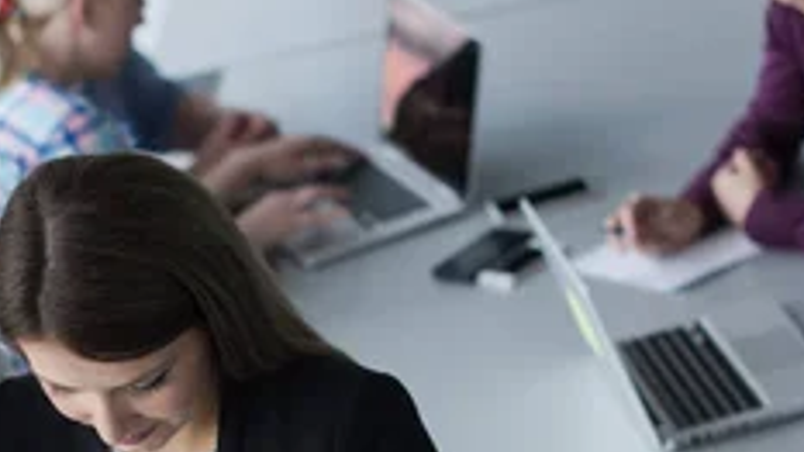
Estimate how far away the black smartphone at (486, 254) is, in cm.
341.4
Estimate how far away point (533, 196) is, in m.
3.56
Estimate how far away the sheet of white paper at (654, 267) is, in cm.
329.5
